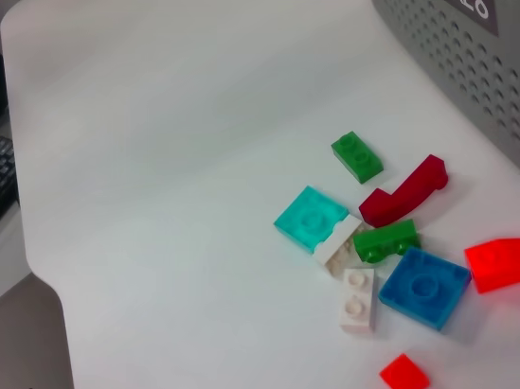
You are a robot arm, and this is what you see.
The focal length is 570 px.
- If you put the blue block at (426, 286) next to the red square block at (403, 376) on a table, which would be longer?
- The blue block
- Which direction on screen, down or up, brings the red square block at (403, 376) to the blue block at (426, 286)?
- Up
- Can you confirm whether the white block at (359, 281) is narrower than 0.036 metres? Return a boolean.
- True
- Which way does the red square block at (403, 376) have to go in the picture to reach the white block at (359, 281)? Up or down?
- Up
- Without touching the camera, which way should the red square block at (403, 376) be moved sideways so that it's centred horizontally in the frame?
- Left
